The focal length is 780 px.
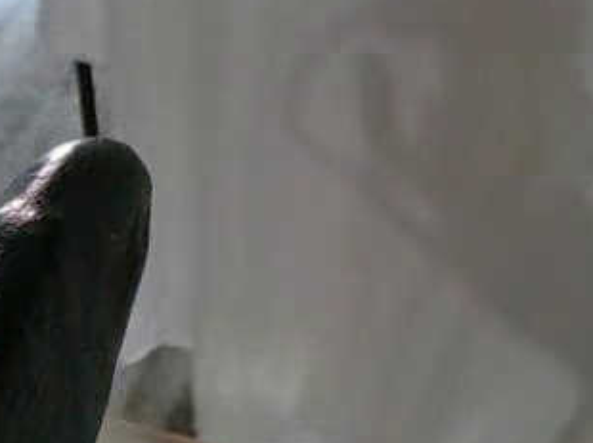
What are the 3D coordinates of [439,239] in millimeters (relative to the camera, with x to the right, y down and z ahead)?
(78, 10, 425)

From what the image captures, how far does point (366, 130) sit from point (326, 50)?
49mm

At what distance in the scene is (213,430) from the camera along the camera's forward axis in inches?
32.04

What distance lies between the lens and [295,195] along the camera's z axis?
1.608ft

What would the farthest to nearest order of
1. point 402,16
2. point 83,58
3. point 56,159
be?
point 83,58, point 402,16, point 56,159

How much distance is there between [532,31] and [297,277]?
0.29 metres

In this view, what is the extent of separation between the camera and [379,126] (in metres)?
0.40

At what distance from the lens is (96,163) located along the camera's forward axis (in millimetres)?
93

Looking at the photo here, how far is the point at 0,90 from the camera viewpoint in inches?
45.50

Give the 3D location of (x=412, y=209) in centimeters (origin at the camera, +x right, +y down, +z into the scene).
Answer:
(6.4, -0.7, 42.6)

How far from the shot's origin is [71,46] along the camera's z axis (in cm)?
51.7

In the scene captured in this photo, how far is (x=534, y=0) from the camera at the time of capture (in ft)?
0.97

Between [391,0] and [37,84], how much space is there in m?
0.93

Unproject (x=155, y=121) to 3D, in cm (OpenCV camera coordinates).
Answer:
(-9.4, -6.8, 52.9)

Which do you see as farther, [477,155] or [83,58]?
[83,58]

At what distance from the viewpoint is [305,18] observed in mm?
389

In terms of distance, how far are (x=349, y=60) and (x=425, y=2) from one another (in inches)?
2.55

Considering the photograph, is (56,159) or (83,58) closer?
(56,159)

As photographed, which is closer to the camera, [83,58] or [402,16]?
[402,16]

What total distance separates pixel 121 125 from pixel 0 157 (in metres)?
0.60

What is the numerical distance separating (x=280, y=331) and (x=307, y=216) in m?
0.15

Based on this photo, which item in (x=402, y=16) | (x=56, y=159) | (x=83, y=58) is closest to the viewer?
(x=56, y=159)

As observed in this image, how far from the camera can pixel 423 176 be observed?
40.4 cm
